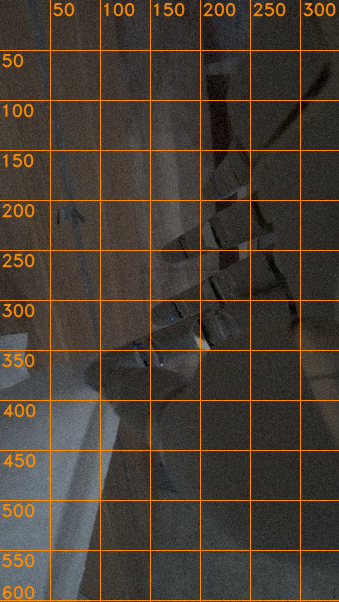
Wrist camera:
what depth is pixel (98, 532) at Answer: 14.4 inches
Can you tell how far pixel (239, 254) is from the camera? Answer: 22.5 inches
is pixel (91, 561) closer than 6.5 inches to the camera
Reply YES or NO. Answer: NO
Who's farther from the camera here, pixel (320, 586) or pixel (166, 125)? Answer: pixel (320, 586)
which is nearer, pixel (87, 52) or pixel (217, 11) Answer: pixel (87, 52)
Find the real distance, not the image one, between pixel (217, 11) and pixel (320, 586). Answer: 42.6 inches
